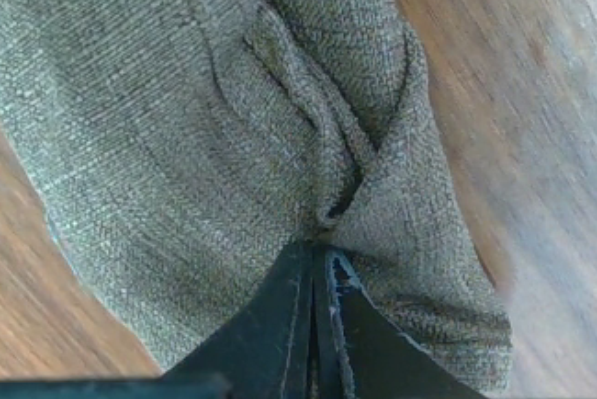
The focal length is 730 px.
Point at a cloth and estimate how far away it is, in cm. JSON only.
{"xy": [166, 10], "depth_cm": 12.3}
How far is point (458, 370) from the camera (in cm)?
15.4
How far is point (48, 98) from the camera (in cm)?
12.8
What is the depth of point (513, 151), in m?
0.141
